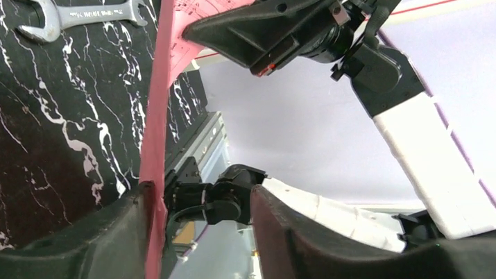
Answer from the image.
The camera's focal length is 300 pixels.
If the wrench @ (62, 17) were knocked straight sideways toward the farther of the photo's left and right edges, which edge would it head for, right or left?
Right
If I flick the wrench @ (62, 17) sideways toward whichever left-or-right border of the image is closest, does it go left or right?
Left
